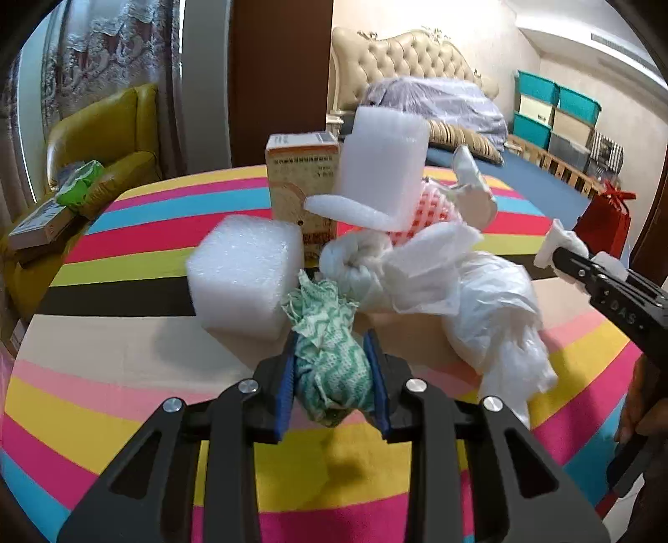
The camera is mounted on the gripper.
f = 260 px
The table seen at (x=125, y=343) lies at roughly 5.5 inches from the camera.
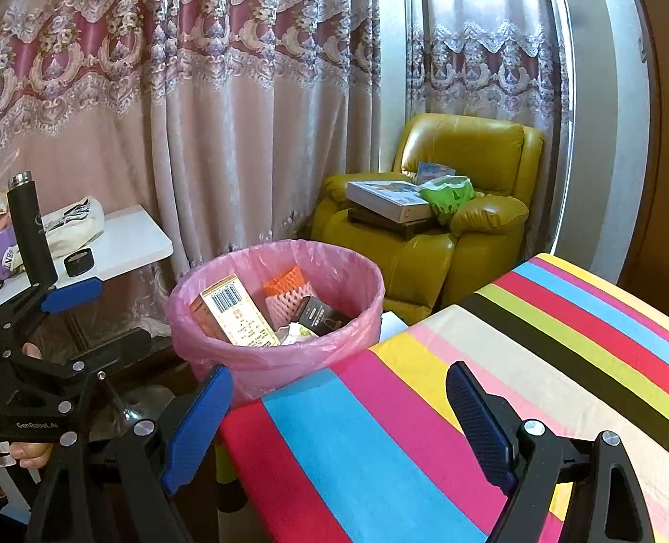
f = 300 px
The point at (x=285, y=65) lies at roughly 44.6 inches from the camera.
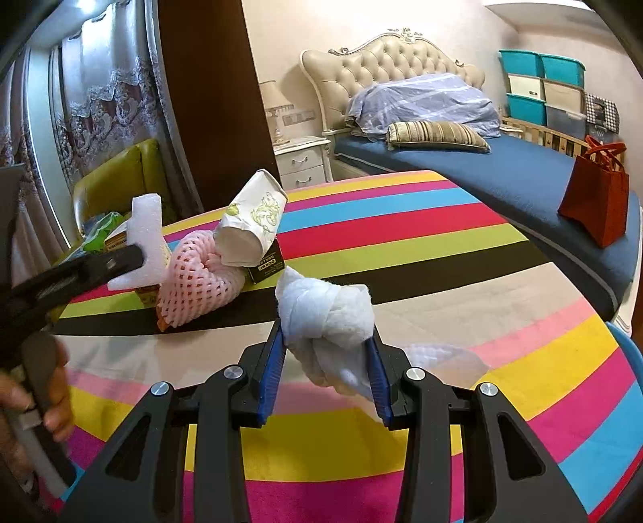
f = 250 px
The small dark box seen at (x=267, y=268) lies at roughly 9.8 inches from the camera.
